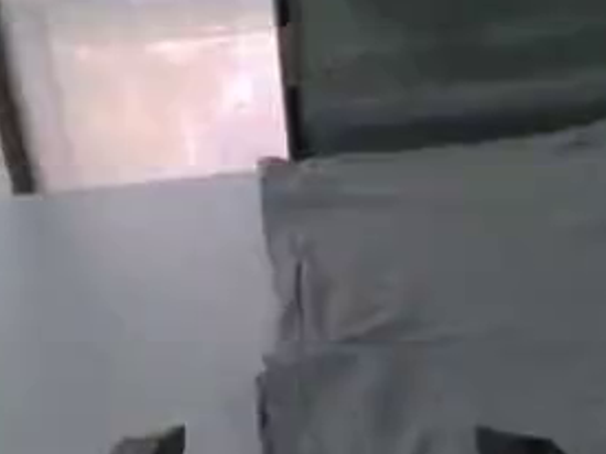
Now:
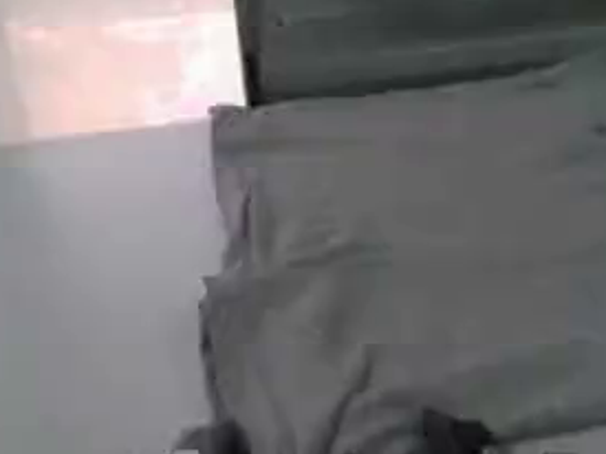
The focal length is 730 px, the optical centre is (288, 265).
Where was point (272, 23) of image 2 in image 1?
[314, 58]
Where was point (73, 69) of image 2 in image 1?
[117, 96]
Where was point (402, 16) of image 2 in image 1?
[443, 53]
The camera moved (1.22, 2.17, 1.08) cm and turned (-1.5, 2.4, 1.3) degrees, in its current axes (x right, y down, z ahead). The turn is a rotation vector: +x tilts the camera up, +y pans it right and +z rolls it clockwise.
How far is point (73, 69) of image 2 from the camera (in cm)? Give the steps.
Same point in image 1: (117, 96)
Lens distortion: small
With the camera's turn undone = (117, 96) rotated by (1.5, -2.4, -1.3) degrees = (79, 78)
Shift in y = 78 - 69 = 9 px, too small to triangulate
Estimated depth ≈ 173.0 cm
